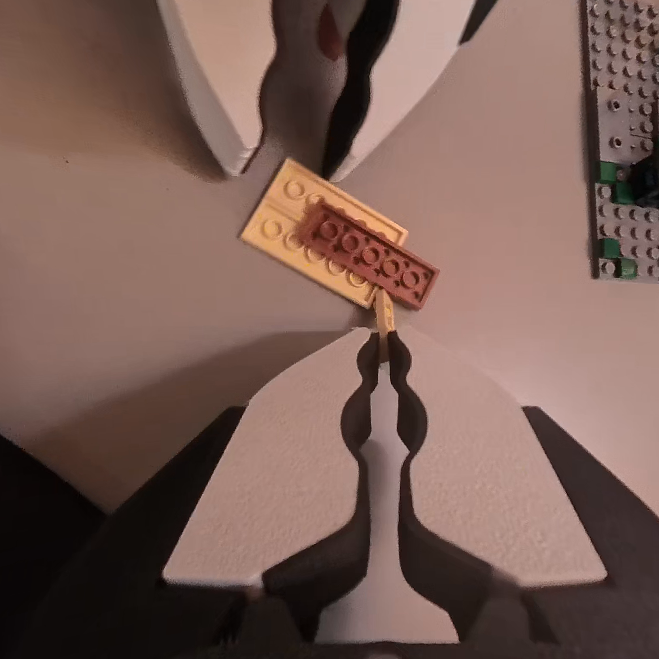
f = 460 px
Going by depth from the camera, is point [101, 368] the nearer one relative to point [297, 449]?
Nope.
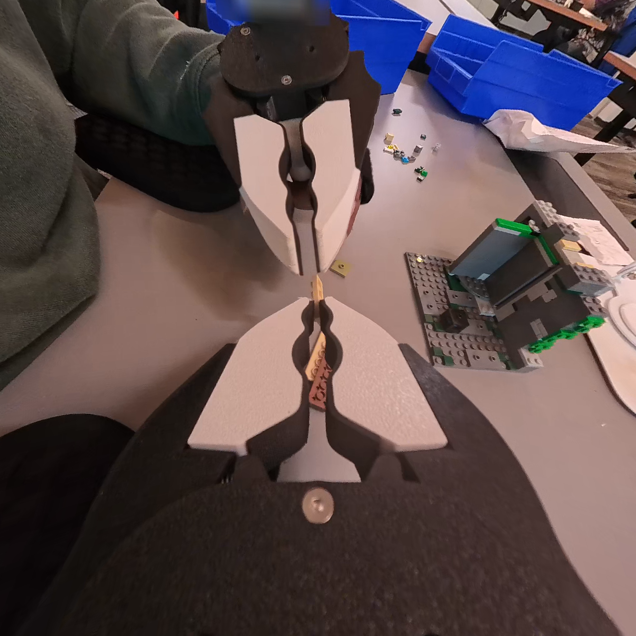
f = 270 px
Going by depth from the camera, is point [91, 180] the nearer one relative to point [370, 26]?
Yep.
